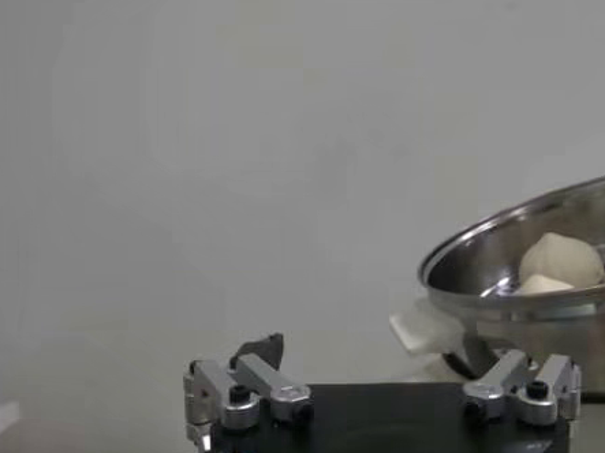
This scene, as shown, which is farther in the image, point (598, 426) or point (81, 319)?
point (81, 319)

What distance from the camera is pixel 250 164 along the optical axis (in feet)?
2.09

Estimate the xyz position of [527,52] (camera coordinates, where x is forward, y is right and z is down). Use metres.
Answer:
(0.612, 0.323, -0.249)

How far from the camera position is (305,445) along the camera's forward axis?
0.459 feet

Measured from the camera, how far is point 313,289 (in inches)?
25.87

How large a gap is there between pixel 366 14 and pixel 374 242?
31.6 cm

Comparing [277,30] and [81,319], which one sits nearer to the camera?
[277,30]

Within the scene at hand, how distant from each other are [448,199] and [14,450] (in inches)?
28.75

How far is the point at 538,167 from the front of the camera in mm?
630

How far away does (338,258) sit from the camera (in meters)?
0.65

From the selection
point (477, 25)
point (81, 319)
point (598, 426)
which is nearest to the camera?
point (598, 426)

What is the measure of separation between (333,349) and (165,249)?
28.3 cm

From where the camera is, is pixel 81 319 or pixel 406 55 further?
pixel 81 319

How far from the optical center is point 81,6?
618mm

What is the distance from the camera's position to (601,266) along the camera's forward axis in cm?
38.3

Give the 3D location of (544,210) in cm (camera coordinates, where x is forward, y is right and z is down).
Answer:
(46.7, 26.6, -1.7)

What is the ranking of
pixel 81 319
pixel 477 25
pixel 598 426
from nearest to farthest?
1. pixel 598 426
2. pixel 477 25
3. pixel 81 319

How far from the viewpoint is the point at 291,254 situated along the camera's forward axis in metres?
0.65

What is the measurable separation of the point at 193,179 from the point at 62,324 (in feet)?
0.91

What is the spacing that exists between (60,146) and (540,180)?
67.4 cm

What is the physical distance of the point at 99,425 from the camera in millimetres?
683

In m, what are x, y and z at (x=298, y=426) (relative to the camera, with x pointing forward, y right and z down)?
(0.151, -0.001, 0.068)

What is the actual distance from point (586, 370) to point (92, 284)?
616 millimetres
